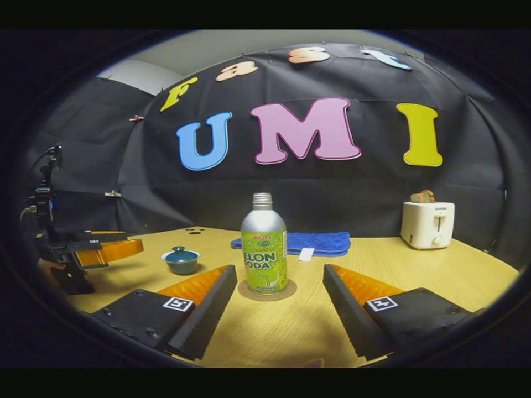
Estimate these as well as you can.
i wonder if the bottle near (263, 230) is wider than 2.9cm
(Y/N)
Y
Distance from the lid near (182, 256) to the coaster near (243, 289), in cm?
16.5
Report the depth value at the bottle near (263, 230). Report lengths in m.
0.222
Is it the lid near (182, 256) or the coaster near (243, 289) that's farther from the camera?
lid
